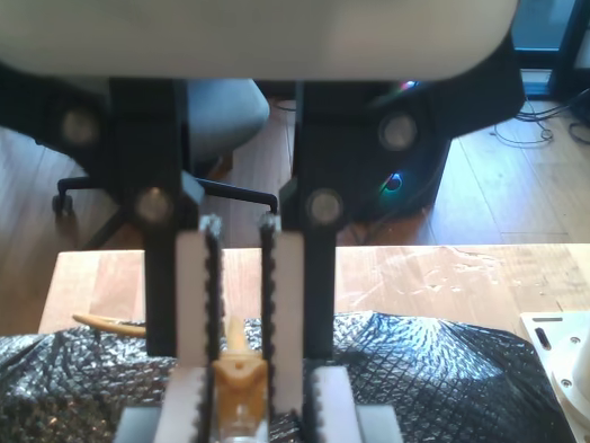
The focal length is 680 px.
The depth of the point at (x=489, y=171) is 2.2 m.
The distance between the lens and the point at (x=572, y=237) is 2.0 m.
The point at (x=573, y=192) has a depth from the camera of 2.1 m.
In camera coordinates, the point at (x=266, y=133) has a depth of 2.2 m.
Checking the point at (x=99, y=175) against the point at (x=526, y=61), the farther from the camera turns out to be the point at (x=526, y=61).
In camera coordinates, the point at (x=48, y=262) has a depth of 1.8 m.
